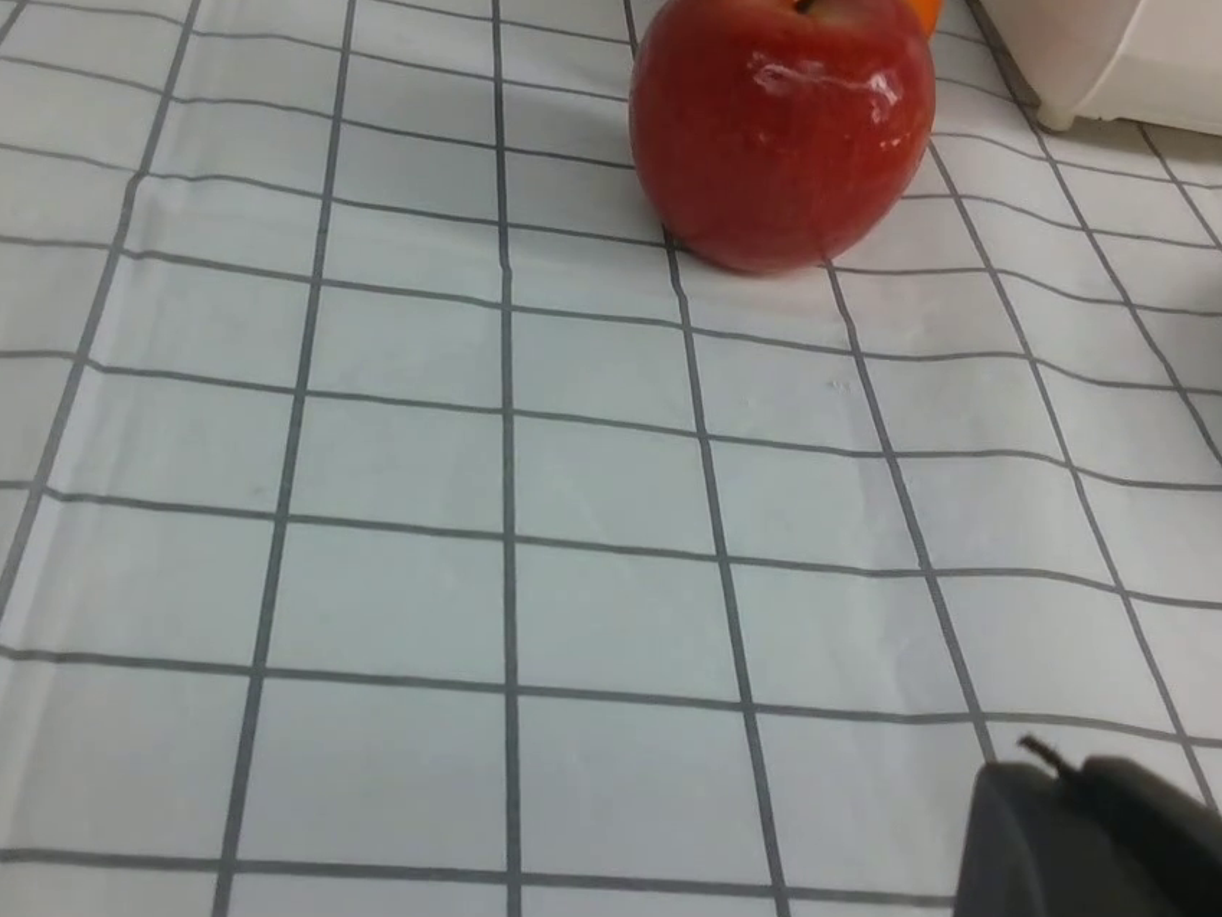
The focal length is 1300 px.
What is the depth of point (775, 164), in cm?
31.8
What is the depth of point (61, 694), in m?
0.222
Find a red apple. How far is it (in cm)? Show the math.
Location: (782, 121)
Opposite edges: (631, 133), (930, 133)
Span in the image = 930 − 631 = 299 px
Actual span ≈ 7.6 cm
Distance from the camera = focal length × actual span ÷ span in the image = 1300 × 7.6 ÷ 299 = 33.0 cm
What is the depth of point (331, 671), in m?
0.237
